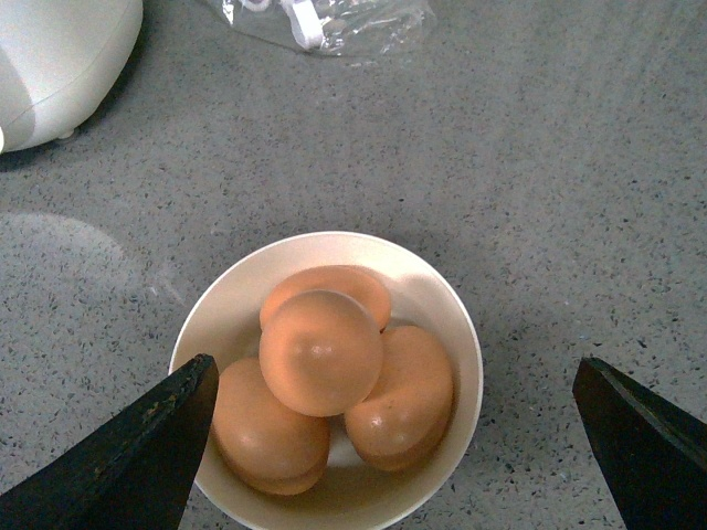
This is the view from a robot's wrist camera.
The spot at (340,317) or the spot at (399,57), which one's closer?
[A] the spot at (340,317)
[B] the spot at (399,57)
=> A
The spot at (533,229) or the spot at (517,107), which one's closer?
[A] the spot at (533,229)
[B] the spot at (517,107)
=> A
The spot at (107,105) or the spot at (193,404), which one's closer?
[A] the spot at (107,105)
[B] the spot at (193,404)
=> B
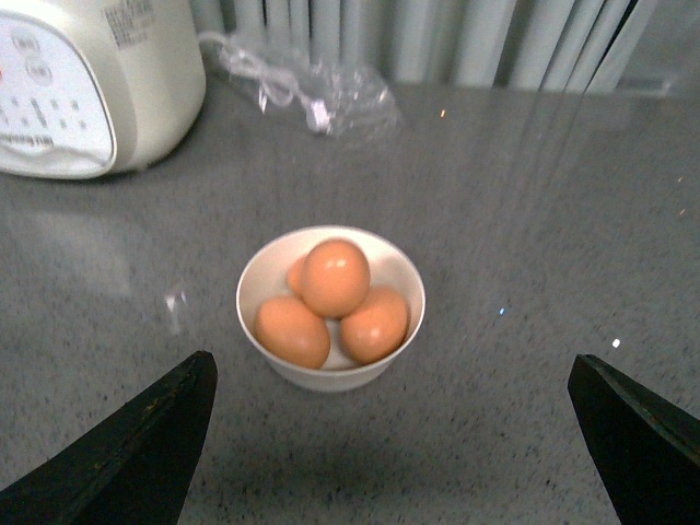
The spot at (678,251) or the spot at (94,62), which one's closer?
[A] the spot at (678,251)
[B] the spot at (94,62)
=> B
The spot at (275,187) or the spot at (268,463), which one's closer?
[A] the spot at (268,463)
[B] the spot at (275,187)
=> A
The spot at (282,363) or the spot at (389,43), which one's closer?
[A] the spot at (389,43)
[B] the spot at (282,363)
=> B
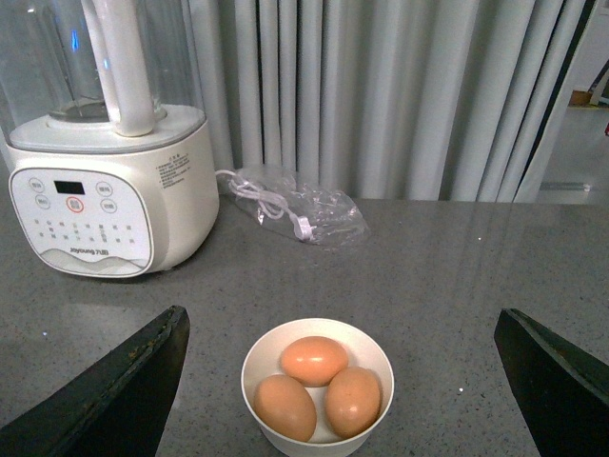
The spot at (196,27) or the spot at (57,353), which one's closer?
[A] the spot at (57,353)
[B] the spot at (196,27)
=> A
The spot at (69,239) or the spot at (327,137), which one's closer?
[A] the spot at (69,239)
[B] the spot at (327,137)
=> A
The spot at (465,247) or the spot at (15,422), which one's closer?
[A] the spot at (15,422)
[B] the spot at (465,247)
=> A
